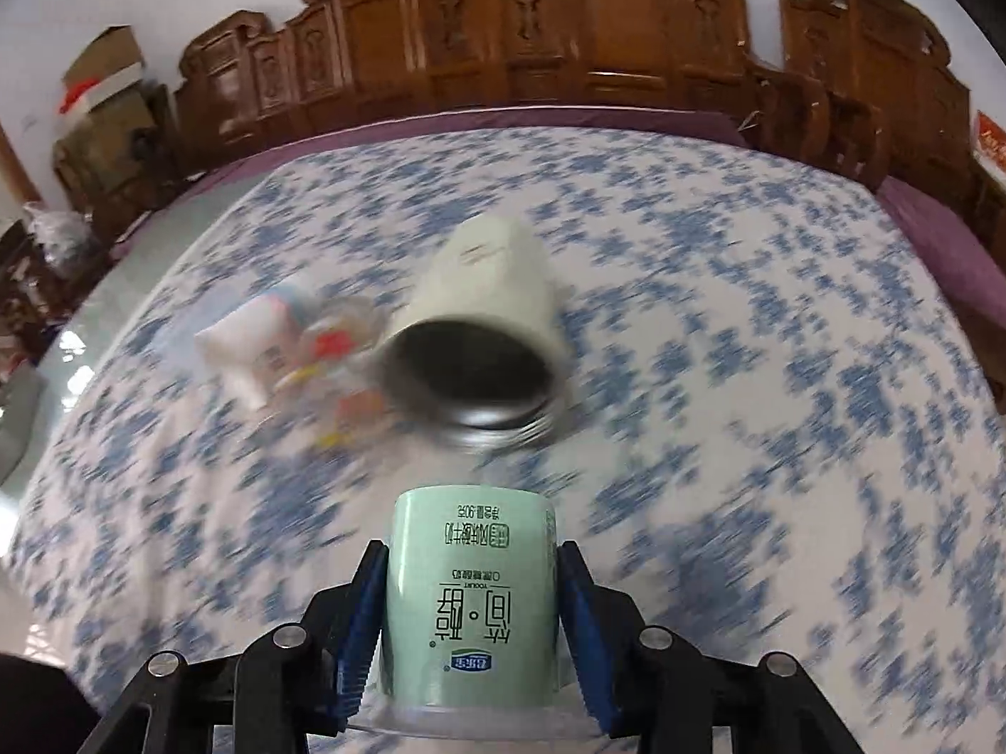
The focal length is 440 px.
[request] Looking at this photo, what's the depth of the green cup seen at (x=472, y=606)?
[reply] Roughly 9.4 centimeters.
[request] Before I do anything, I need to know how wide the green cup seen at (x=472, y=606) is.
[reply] Roughly 4.1 centimeters.
